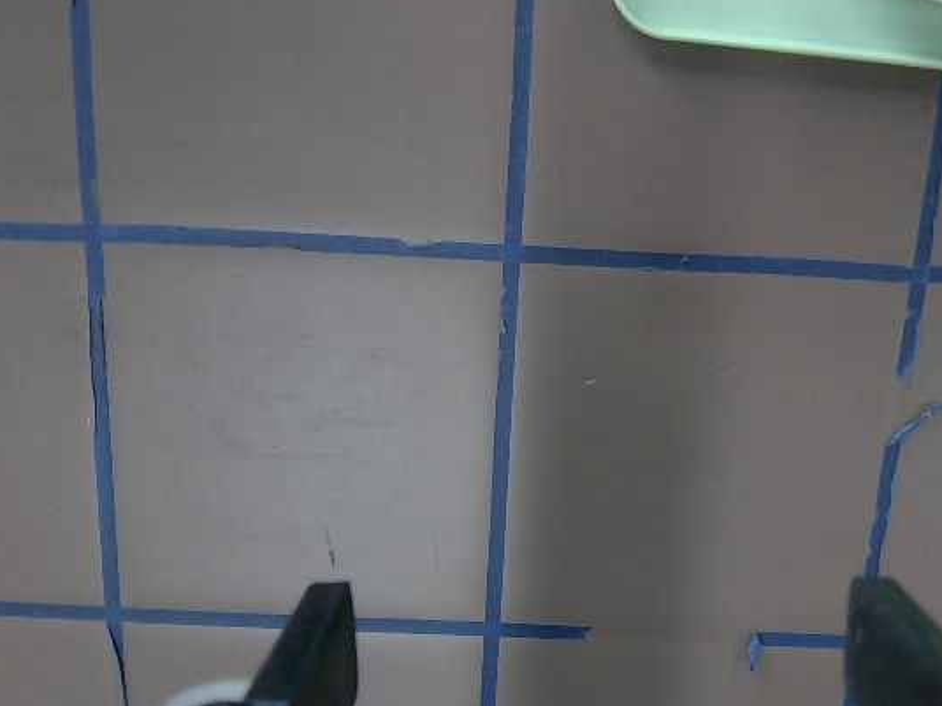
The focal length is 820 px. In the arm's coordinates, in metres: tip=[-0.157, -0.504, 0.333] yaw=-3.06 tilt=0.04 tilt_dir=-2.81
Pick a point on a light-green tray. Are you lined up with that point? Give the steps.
Light-green tray: at (867, 21)
Going straight down, the gripper lands at: (548, 357)
Offset right in the picture ≈ 0.177 m
Offset up in the picture ≈ 0.183 m
Picture right, in the arm's axes = (cos(yaw), sin(yaw)) = (cos(-3.06), sin(-3.06)) = (-0.997, -0.082)
Picture up, in the arm's axes = (-sin(yaw), cos(yaw)) = (0.082, -0.997)
Move = offset right · picture right + offset up · picture up = 0.177 · (-0.997, -0.082) + 0.183 · (0.082, -0.997) = (-0.161, -0.197) m
Target = tip + move = (-0.157, -0.504) + (-0.161, -0.197) = (-0.318, -0.701) m
Distance to move = √((-0.161)² + (-0.197)²) = 0.254 m
Lined up (within 0.02 m)? 0.254 ≥ 0.02, so no
